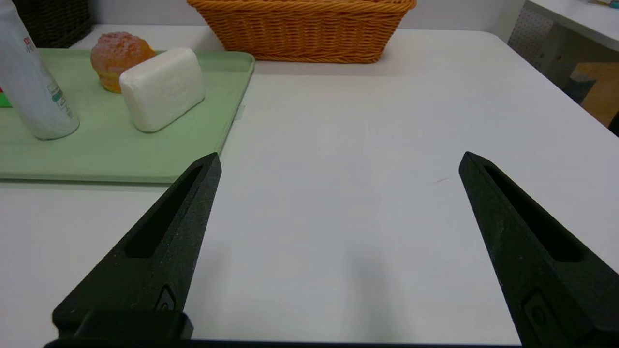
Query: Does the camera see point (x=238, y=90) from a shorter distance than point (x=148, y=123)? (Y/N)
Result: N
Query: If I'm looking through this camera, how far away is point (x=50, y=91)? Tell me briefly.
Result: Depth: 0.289 meters.
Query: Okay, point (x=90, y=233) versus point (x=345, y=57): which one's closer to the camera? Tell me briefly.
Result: Point (x=90, y=233).
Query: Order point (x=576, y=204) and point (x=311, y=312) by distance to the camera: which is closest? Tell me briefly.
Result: Point (x=311, y=312) is closest.
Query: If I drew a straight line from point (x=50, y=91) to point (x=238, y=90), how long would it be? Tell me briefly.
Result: Roughly 0.183 meters.
